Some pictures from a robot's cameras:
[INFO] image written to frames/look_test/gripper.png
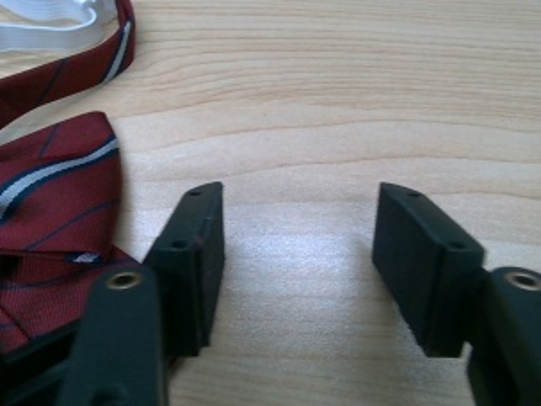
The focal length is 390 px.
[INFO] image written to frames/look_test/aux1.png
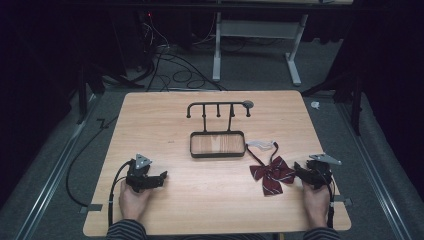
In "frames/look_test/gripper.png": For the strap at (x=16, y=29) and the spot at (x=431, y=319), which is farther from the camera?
The strap at (x=16, y=29).
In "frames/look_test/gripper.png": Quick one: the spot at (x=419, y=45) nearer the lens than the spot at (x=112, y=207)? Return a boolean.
False
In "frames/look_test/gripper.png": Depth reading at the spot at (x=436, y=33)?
Roughly 16.1 centimetres.
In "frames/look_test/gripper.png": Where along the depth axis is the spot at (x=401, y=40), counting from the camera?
Roughly 15.9 centimetres.
